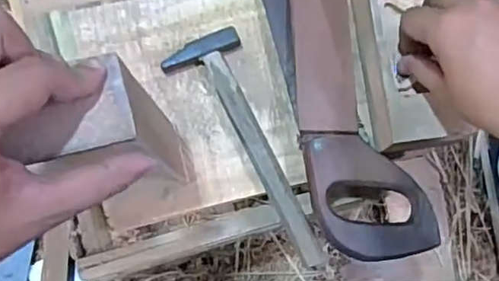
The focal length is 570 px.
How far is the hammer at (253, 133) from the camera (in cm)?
48.6
